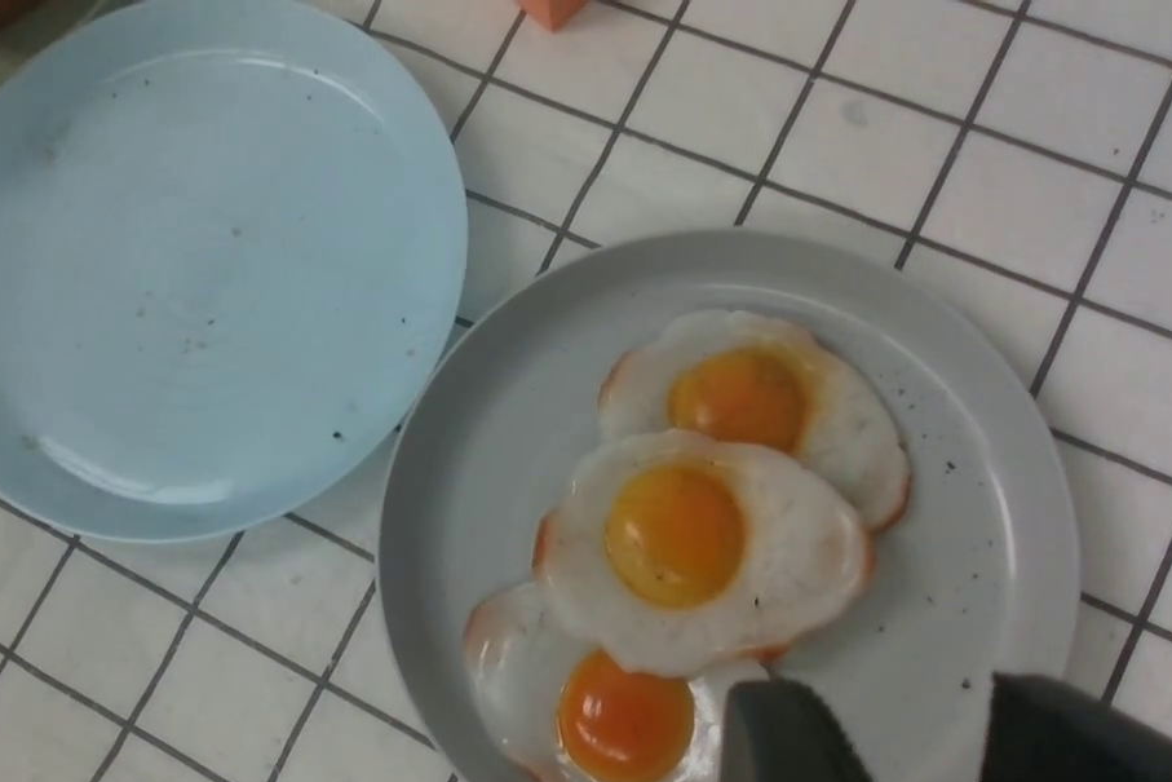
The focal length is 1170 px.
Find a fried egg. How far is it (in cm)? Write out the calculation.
Location: (734, 379)
Endpoints: (626, 355), (905, 452)
Span in the image = √((905 − 626)² + (452 − 355)²) = 295 px
Actual span ≈ 8.2 cm
Depth = focal length × actual span ÷ span in the image = 1170 × 8.2 ÷ 295 = 32.5 cm
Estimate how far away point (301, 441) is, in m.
0.370
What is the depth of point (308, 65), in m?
0.398
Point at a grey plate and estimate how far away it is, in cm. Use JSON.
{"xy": [964, 612], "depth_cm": 31.7}
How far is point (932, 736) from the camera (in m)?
0.311
